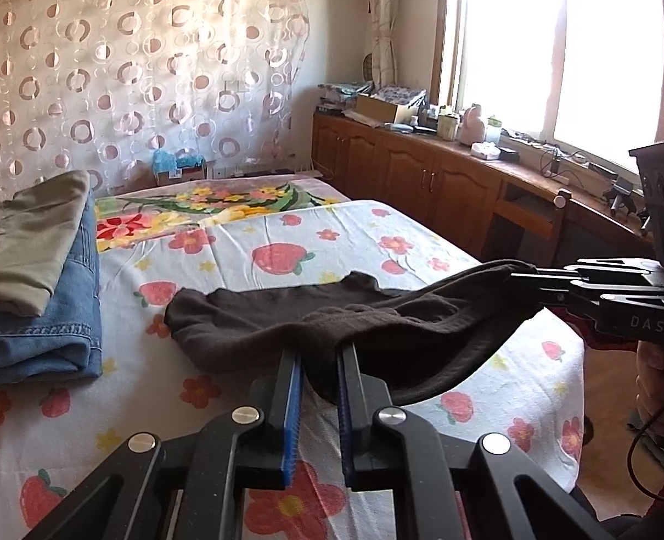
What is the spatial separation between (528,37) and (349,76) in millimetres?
1175

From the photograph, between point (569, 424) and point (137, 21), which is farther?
point (137, 21)

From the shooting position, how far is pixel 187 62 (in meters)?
1.43

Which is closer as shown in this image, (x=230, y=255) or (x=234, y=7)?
(x=230, y=255)

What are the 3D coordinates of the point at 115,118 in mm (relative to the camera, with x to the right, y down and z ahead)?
(-1106, -784, 1364)

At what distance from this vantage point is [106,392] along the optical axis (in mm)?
212

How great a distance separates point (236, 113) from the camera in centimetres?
171.7

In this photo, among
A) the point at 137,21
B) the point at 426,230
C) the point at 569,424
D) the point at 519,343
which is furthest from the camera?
the point at 137,21

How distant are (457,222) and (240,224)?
3.743 feet

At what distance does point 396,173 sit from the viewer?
62.53 inches

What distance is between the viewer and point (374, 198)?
176.9cm

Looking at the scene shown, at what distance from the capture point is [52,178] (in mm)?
264

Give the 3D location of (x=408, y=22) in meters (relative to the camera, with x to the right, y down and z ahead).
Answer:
(0.469, -1.469, 1.593)

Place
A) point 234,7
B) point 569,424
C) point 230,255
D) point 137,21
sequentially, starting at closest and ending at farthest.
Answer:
point 569,424, point 230,255, point 137,21, point 234,7

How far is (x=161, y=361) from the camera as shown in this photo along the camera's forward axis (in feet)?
0.82

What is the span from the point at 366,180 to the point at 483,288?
65.56 inches

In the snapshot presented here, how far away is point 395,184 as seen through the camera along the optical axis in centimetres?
161.3

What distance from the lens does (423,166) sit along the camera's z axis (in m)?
1.44

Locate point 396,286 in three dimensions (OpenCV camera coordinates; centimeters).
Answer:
(7.3, 1.9, 37.9)

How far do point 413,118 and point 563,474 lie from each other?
1.76 meters

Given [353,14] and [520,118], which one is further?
[353,14]

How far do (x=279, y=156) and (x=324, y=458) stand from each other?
6.536 feet

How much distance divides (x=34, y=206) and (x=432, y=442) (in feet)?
1.29
